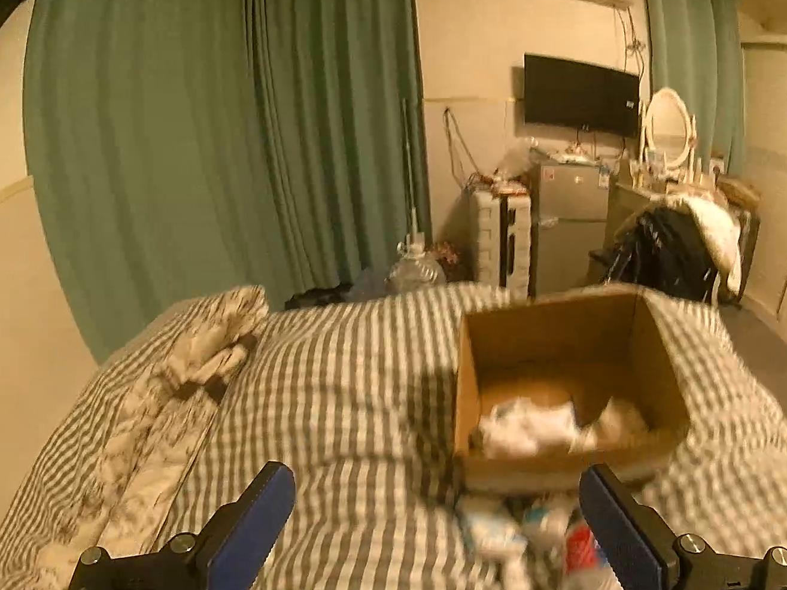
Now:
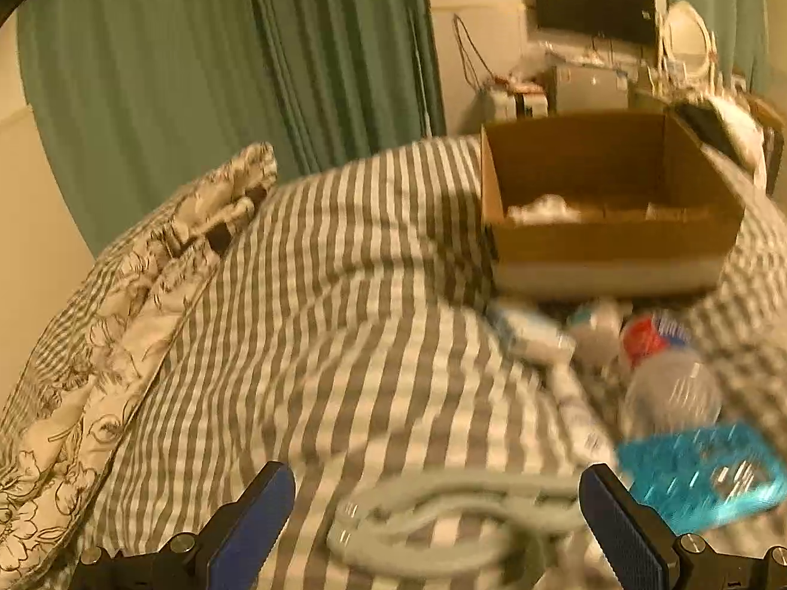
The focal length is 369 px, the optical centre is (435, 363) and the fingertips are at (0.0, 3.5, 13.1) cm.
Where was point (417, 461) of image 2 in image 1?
out of view
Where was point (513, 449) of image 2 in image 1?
out of view
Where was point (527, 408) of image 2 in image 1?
out of view
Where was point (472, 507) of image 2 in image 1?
out of view
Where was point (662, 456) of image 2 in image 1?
out of view
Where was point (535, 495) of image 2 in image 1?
out of view
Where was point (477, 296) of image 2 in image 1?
[448, 492]
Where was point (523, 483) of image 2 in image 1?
out of view
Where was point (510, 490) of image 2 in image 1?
out of view
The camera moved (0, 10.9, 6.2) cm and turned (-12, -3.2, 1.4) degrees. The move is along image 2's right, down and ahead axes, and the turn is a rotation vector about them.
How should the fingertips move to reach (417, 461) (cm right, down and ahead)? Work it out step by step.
In image 1: out of view, so can't triangulate
Depth ≈ 16.1 cm
Right of the camera = (x - centre x) · depth / focal length = (417 - 435) · 16.1 / 369 = -0.8 cm
Down from the camera = (y - centre y) · depth / focal length = (461 - 363) · 16.1 / 369 = 4.3 cm
From the fingertips = (right, down, depth) - fingertips = (-0.8, 4.3, 16.1) - (0.0, 3.5, 13.1) = (-0.8, 0.8, 3.0) cm
Would the fingertips close on that exact spot? no
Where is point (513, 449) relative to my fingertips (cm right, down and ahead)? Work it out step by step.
In image 1: out of view, so can't triangulate
Depth ≈ 16.8 cm
Right of the camera ≈ 3.7 cm
Down from the camera ≈ 4.1 cm
From the fingertips = (right, down, depth) - fingertips = (3.7, 4.1, 16.8) - (0.0, 3.5, 13.1) = (3.7, 0.6, 3.7) cm
Would the fingertips close on that exact spot? no
